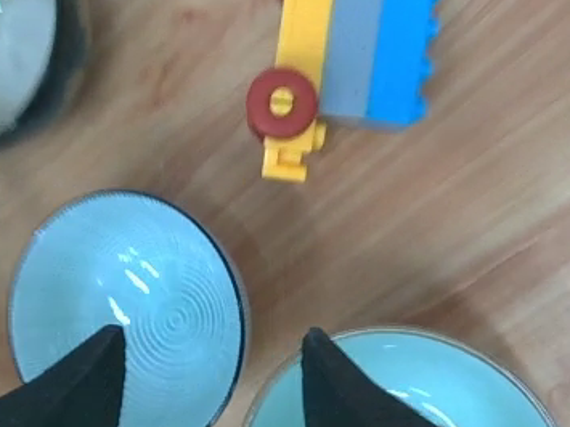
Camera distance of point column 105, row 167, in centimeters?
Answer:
35 centimeters
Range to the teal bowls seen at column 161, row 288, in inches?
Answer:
12 inches
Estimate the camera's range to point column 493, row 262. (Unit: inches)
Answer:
12 inches
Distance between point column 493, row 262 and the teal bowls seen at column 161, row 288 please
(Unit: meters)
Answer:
0.14 meters
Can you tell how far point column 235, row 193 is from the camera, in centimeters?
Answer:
33 centimeters
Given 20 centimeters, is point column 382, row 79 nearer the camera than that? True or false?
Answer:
false
